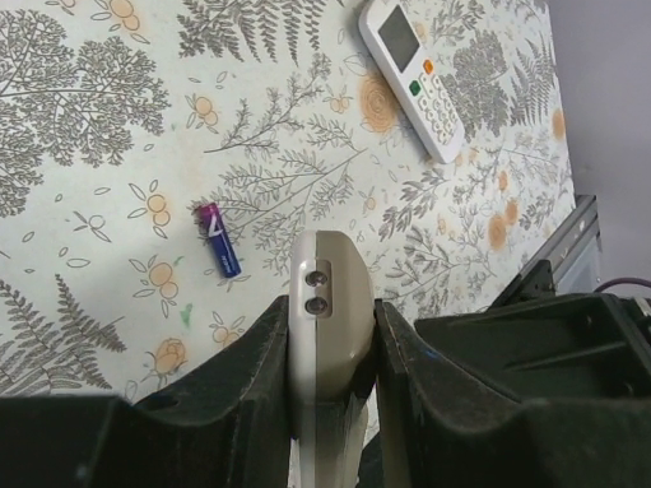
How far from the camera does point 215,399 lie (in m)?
0.077

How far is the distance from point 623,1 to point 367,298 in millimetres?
658

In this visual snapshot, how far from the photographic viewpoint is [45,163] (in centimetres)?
22.3

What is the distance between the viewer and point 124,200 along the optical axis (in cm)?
24.7

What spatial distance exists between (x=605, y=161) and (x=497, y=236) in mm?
291

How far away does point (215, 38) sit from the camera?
282 millimetres

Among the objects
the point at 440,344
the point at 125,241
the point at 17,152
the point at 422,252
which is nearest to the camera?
the point at 440,344

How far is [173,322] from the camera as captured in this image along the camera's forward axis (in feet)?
0.875

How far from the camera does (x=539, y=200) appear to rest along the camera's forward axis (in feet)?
1.959

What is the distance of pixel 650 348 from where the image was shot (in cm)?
18.6

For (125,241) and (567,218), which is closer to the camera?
(125,241)

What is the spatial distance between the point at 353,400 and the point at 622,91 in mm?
680

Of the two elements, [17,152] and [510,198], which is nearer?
[17,152]

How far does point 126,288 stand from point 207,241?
5.0 centimetres

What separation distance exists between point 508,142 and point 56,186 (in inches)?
17.89

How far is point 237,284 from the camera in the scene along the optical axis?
295 millimetres

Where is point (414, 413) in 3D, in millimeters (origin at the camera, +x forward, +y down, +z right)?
(70, 24, 13)

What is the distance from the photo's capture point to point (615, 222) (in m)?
0.720

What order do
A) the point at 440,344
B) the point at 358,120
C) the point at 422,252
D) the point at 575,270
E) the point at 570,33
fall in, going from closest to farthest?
1. the point at 440,344
2. the point at 358,120
3. the point at 422,252
4. the point at 570,33
5. the point at 575,270

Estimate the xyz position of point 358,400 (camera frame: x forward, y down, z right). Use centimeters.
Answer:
(12.7, 4.0, 0.9)

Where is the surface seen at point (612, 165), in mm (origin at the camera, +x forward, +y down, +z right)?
(685, -111, 403)

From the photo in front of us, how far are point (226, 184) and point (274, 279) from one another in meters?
0.067
